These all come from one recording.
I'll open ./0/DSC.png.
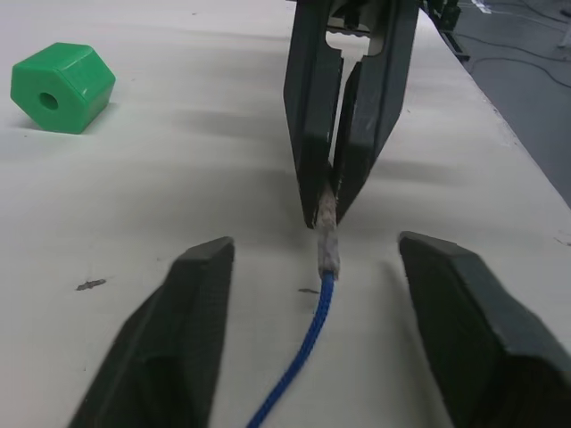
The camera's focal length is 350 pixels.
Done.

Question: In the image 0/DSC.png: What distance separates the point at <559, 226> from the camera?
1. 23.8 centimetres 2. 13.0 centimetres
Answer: 2.

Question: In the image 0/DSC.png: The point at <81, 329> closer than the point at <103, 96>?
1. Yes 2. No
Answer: 1.

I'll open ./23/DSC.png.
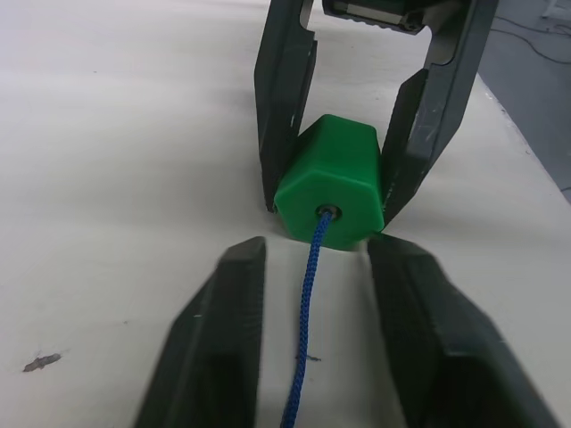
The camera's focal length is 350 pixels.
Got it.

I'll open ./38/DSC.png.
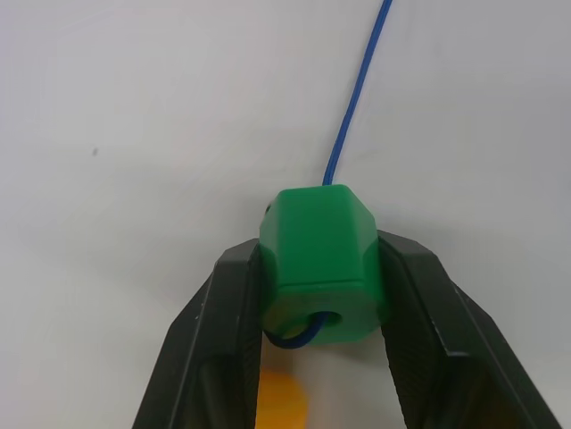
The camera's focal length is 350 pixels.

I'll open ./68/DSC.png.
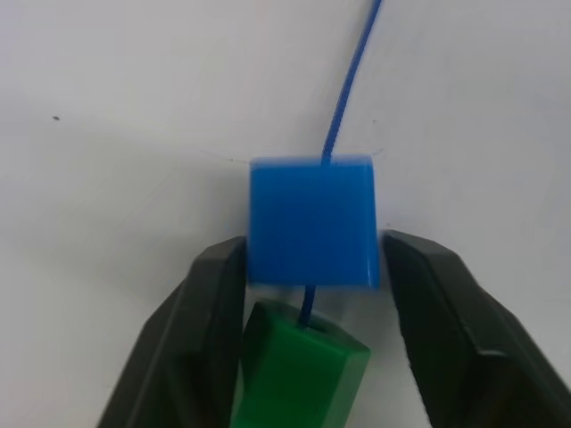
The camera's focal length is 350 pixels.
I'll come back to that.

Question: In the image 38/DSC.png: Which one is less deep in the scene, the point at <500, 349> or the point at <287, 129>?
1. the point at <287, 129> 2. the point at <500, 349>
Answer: 2.

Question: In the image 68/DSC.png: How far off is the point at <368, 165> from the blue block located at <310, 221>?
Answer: 2.0 centimetres

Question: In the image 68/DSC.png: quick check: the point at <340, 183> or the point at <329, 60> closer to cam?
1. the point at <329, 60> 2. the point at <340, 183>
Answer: 2.

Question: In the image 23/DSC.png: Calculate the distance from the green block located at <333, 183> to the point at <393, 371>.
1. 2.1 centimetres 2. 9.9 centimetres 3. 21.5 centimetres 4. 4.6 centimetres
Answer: 4.

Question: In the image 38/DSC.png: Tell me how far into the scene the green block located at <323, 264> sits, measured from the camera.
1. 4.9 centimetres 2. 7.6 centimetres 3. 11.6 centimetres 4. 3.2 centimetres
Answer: 2.

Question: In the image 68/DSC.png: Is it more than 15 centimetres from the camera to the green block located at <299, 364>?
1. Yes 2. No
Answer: 2.

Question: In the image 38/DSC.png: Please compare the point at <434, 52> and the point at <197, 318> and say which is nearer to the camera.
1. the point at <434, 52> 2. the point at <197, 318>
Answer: 2.

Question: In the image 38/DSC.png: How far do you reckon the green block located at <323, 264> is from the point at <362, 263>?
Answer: 0.8 centimetres

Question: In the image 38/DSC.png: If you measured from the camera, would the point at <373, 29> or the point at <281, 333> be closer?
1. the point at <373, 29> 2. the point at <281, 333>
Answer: 2.

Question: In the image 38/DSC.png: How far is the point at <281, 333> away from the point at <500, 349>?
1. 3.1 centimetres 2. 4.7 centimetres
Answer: 2.

